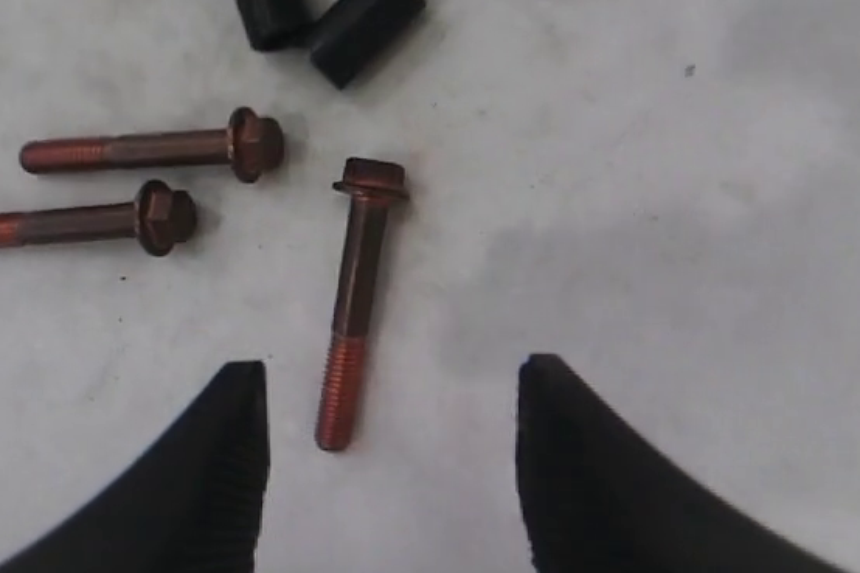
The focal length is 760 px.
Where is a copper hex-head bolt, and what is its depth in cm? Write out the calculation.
Position in the image: (373, 182)
Edge pixels: (352, 440), (373, 160)
Size in pixels = sqrt((373 - 352)^2 + (440 - 160)^2) = 281 px
Physical size ≈ 7.1 cm
Depth = focal length * physical size / size in pixels = 760 * 7.1 / 281 = 19.2 cm
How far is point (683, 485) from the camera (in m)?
0.08
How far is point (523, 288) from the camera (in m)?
0.19
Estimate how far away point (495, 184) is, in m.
0.19
